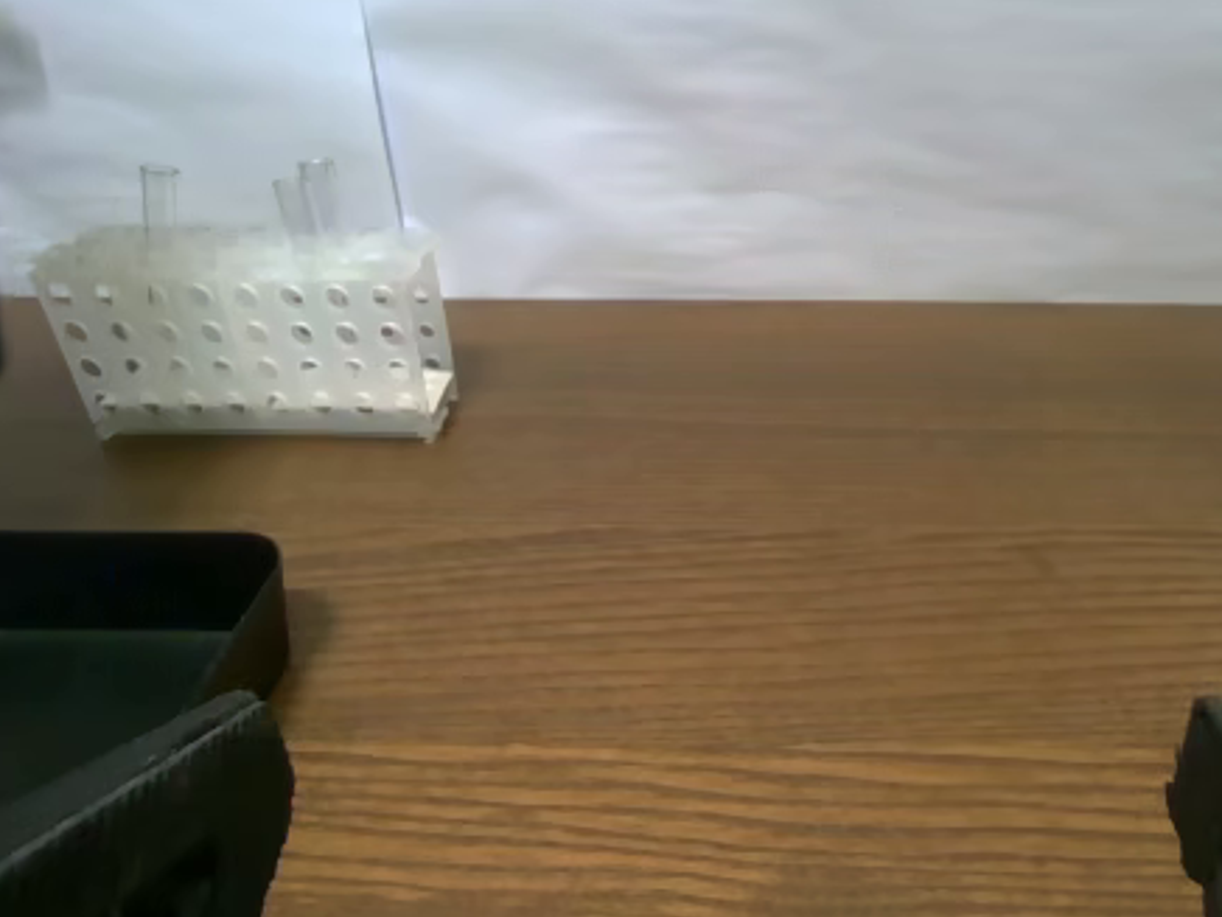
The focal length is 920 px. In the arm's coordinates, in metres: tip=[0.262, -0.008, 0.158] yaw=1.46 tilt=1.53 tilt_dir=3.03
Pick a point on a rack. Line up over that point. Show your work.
Rack: at (259, 351)
Spot straight below the gripper: below the image
Offset right in the image: about -0.236 m
Offset up in the image: about 0.343 m
Image right, in the arm's axes = (cos(yaw), sin(yaw)) = (cos(1.46), sin(1.46)) = (0.111, 0.994)
Image up, in the arm's axes = (-sin(yaw), cos(yaw)) = (-0.994, 0.111)
Move = offset right * image right + offset up * image up = -0.236 * (0.111, 0.994) + 0.343 * (-0.994, 0.111) = (-0.367, -0.197) m
Goal = tip + move = (0.262, -0.008) + (-0.367, -0.197) = (-0.105, -0.205) m
Distance to move = sqrt((-0.367)^2 + (-0.197)^2) = 0.417 m
Lined up to begin with (within 0.02 m)? 0.417 >= 0.02, so no
